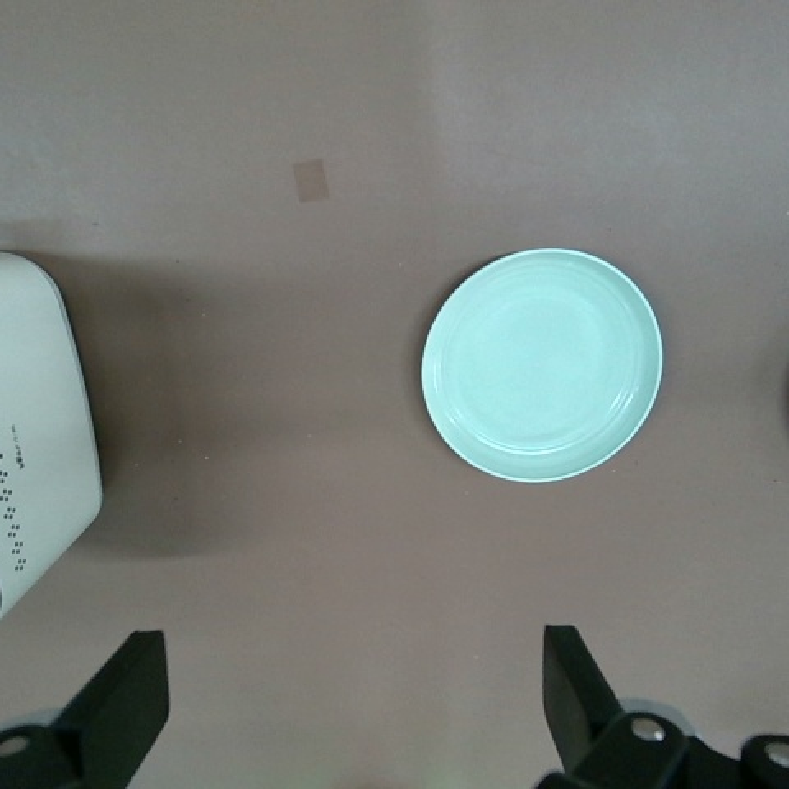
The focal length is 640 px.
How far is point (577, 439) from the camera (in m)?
0.559
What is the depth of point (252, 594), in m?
0.616
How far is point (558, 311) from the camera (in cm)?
52.7
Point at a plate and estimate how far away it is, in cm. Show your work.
Pixel: (543, 352)
Edge pixels: (423, 364), (661, 364)
Apparent span = 661 − 423 = 238 px
Real span ≈ 20.0 cm
Depth = focal length × real span ÷ apparent span = 640 × 20.0 ÷ 238 = 53.8 cm
